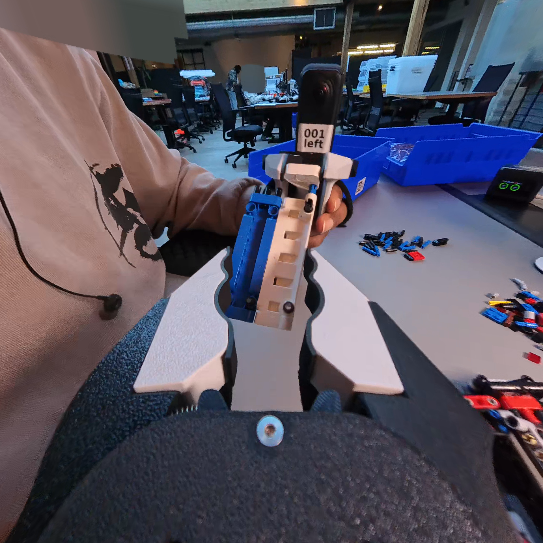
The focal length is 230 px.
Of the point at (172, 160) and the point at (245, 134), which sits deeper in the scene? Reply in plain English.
When the point at (172, 160) and the point at (245, 134) are compared by camera distance, the farther is the point at (245, 134).
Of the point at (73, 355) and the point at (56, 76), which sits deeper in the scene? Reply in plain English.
When the point at (73, 355) and the point at (56, 76) are compared by camera distance, the farther is the point at (56, 76).
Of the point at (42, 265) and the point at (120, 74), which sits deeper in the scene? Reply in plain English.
When the point at (42, 265) and the point at (120, 74) are compared by camera distance, the farther is the point at (120, 74).
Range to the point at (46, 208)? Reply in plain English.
The range from the camera to the point at (46, 208) is 6.8in.
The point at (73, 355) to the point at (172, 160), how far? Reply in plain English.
The straight-line distance between the point at (73, 355) and the point at (172, 160) is 11.5in.
